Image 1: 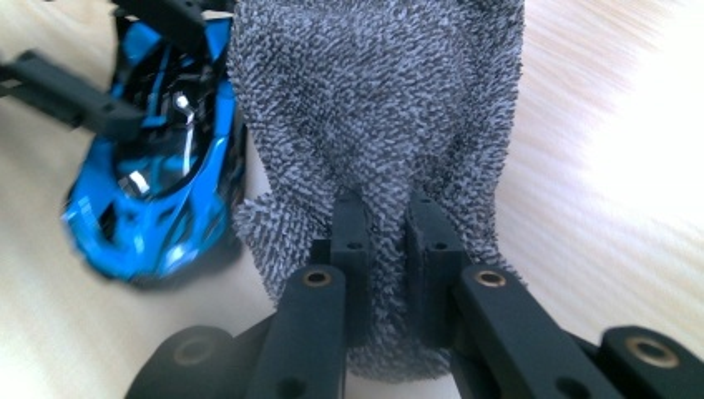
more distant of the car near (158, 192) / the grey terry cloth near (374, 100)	the car
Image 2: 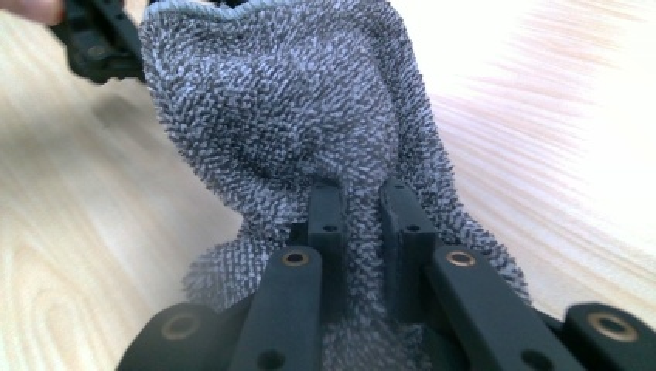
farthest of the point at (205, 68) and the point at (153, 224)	the point at (153, 224)
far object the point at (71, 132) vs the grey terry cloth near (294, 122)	the point at (71, 132)
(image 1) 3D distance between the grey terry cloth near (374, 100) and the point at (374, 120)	0.5 centimetres
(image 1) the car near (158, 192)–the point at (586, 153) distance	21.1 centimetres
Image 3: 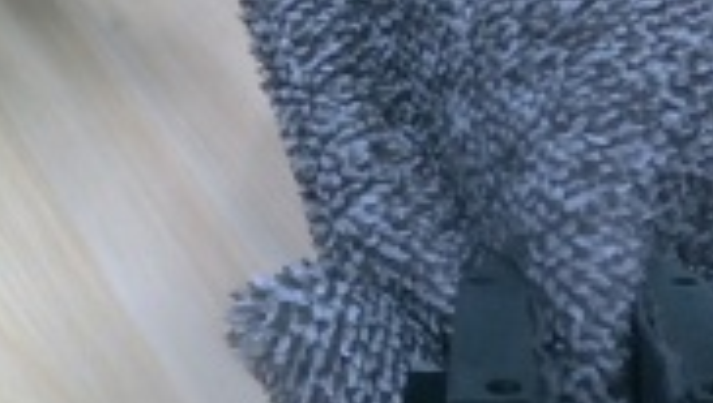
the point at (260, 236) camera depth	23.0 centimetres
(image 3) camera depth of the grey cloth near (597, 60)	8.7 centimetres
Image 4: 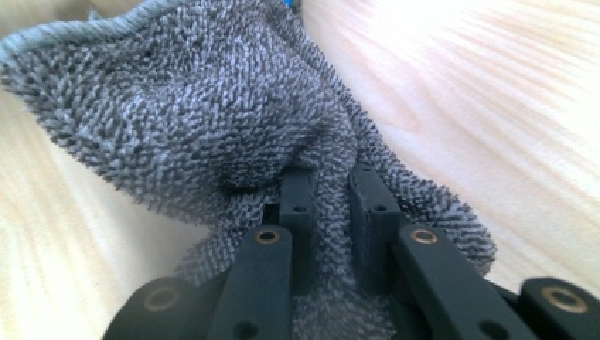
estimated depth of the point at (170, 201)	8.2 centimetres
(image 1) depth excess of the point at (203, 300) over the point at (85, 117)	2.1 centimetres
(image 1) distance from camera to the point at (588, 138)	19.6 centimetres
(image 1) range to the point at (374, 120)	8.6 centimetres
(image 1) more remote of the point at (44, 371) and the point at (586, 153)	the point at (586, 153)
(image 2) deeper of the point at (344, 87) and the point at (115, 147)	the point at (115, 147)
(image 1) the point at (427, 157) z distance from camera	8.6 centimetres
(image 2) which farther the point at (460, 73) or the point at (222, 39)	the point at (460, 73)
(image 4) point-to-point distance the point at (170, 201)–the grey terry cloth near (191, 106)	2.6 centimetres
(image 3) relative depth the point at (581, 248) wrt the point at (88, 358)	-13.6 centimetres
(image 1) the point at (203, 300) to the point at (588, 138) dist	21.1 centimetres
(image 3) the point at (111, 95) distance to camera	27.3 centimetres
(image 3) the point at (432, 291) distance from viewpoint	8.7 centimetres
